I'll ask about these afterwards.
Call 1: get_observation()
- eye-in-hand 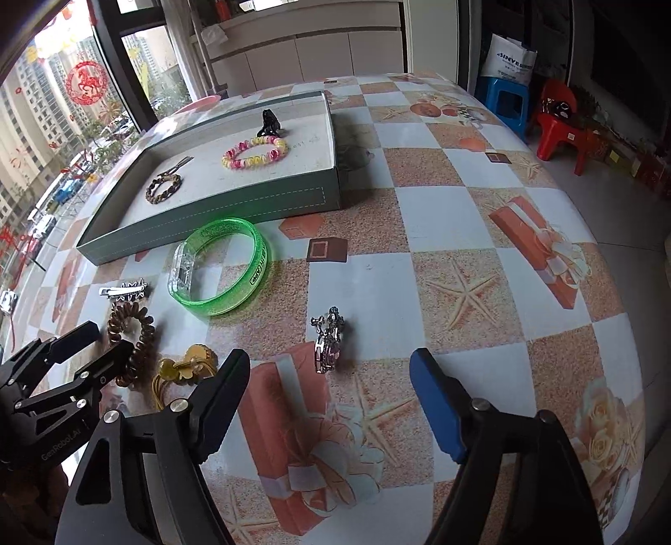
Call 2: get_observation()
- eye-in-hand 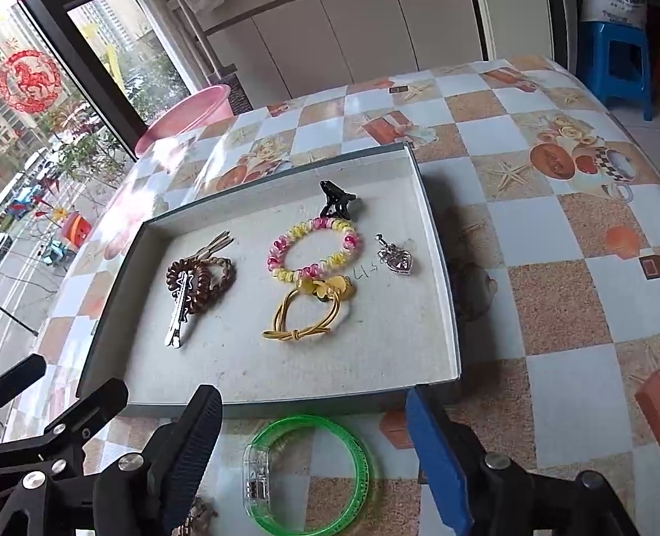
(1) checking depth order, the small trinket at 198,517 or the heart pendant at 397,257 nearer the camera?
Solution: The small trinket
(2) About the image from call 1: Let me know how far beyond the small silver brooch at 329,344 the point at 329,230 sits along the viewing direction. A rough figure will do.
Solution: 6 centimeters
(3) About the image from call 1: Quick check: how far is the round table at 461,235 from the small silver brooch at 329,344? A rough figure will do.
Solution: 12 centimeters
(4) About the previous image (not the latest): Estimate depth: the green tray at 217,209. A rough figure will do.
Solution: 17 centimeters
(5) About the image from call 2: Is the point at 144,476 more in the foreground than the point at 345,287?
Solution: Yes
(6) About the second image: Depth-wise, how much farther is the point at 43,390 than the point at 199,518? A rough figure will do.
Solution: 11 centimeters
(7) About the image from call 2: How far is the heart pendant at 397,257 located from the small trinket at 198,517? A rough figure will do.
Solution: 22 centimeters
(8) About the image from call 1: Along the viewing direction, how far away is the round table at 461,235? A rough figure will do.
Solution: 16 centimeters
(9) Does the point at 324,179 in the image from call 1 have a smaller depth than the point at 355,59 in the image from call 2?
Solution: Yes
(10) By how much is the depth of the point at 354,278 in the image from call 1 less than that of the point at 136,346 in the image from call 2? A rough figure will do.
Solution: 13 centimeters
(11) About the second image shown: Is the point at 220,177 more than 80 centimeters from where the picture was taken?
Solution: No
